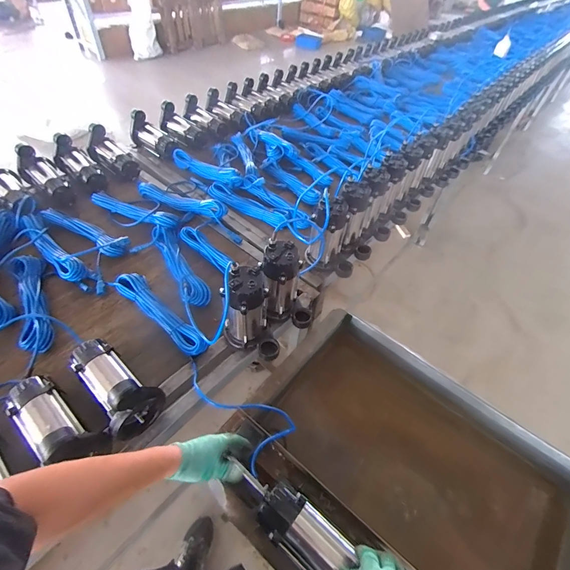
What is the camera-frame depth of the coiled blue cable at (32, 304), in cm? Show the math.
Edges: (27, 255), (38, 354)
Real span across the view ≈ 27.5 cm
Span in pixels = sqrt((38 - 27)^2 + (354 - 255)^2) = 100 px
Focal length ≈ 320 px
Distance from the camera = focal length * real span / span in pixels = 320 * 27.5 / 100 = 88.0 cm
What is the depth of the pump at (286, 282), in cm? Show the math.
Edges: (283, 240), (297, 327)
Real span across the view ≈ 23.7 cm
Span in pixels = sqrt((297 - 283)^2 + (327 - 240)^2) = 88 px
Distance from the camera = focal length * real span / span in pixels = 320 * 23.7 / 88 = 86.2 cm
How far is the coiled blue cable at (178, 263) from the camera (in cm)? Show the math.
Edges: (156, 227), (203, 307)
Real span across the view ≈ 29.4 cm
Span in pixels = sqrt((203 - 156)^2 + (307 - 227)^2) = 93 px
Distance from the camera = focal length * real span / span in pixels = 320 * 29.4 / 93 = 101.2 cm
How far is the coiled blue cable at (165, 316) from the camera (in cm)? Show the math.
Edges: (120, 275), (204, 352)
Real span across the view ≈ 31.9 cm
Span in pixels = sqrt((204 - 120)^2 + (352 - 275)^2) = 114 px
Distance from the camera = focal length * real span / span in pixels = 320 * 31.9 / 114 = 89.5 cm
